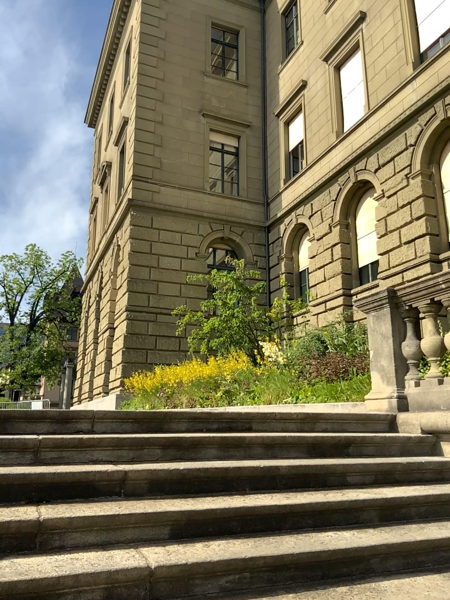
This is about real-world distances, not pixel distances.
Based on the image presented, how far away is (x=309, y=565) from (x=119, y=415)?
1525 millimetres

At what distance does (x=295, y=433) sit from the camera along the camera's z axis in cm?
342

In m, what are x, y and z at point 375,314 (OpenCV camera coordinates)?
(1.40, 0.19, 4.62)

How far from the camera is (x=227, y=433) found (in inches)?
127

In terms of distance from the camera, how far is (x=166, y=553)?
206 centimetres

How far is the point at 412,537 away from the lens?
7.81 feet

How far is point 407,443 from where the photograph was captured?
3.61 metres

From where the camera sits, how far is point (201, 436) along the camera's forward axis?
312 cm

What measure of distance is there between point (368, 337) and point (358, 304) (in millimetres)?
333

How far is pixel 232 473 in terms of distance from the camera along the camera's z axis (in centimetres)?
280

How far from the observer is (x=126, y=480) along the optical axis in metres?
2.55

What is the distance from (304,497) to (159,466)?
2.64 feet

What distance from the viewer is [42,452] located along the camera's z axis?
8.81 ft

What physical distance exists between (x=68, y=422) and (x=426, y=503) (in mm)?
2158

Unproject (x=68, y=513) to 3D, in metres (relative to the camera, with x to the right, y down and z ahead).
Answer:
(-0.68, 0.96, 2.19)

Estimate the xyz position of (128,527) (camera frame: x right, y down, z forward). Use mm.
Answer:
(-418, 1028, 2193)
